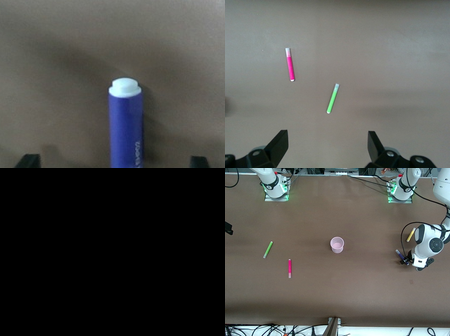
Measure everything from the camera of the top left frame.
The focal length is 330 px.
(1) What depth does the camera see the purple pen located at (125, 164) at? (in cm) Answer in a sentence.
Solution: The z-distance from the camera to the purple pen located at (125, 164) is 15.5 cm.
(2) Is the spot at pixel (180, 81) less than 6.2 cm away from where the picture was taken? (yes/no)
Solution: no
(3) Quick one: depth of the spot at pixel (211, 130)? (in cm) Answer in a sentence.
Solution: In camera coordinates, the spot at pixel (211, 130) has a depth of 15.8 cm.
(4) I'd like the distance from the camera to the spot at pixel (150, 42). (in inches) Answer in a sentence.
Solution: Along the camera's viewing axis, the spot at pixel (150, 42) is 5.9 in out.
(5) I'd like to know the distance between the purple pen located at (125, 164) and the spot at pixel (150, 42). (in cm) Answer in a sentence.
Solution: The distance of the purple pen located at (125, 164) from the spot at pixel (150, 42) is about 5.7 cm.
